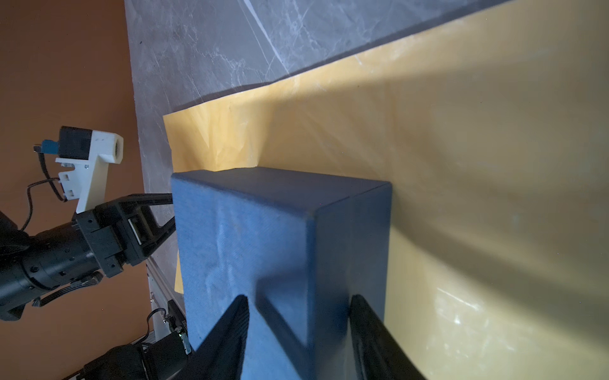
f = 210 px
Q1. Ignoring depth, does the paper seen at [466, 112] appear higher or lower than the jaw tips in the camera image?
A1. higher

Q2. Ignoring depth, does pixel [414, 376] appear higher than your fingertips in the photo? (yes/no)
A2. no

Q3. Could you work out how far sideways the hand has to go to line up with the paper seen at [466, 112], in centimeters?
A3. 7.7 cm right

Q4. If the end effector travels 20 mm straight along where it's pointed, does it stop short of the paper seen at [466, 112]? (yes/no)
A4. yes

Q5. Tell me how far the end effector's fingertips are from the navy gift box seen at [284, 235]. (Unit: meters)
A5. 0.038 m

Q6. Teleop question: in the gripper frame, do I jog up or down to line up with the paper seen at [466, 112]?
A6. up

